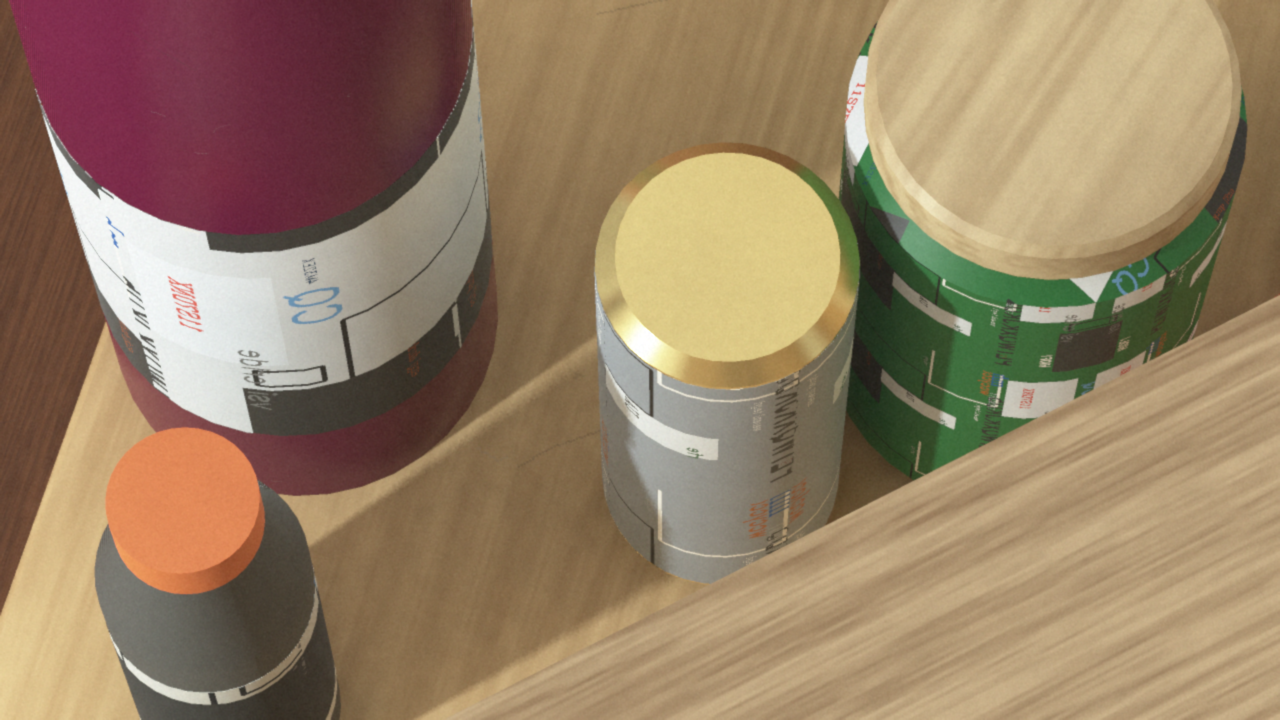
Roughly how much farther back than the bottle near column 210, row 588 is the spot at column 600, row 198?
a) 9.5 cm
b) 5.4 cm
c) 16.8 cm
c
Which is nearer in depth, the spot at column 793, row 106 or the can near column 723, row 356?
a) the can near column 723, row 356
b) the spot at column 793, row 106
a
Relative to the camera, is the spot at column 592, row 312 nearer than the jar near column 1029, row 206?
a) Yes
b) No
b
The bottle near column 210, row 588 to the can near column 723, row 356, how far?
a) 7.8 cm
b) 11.1 cm
c) 5.5 cm
d) 15.7 cm
b
Estimate the distance that separates the jar near column 1029, row 206 and the spot at column 333, row 499.
a) 20.8 cm
b) 8.4 cm
c) 13.2 cm
d) 5.3 cm
a
Are the camera and the spot at column 432, row 371 separated by more than 50 cm?
a) Yes
b) No
a
Compute the depth of the spot at column 794, row 504 in camera coordinates.
a) 215.7 cm
b) 102.2 cm
b
How far away does the spot at column 968, row 426 sit from the point where this was shot?
a) 26.6 cm
b) 52.1 cm
c) 13.6 cm
d) 102.0 cm
d
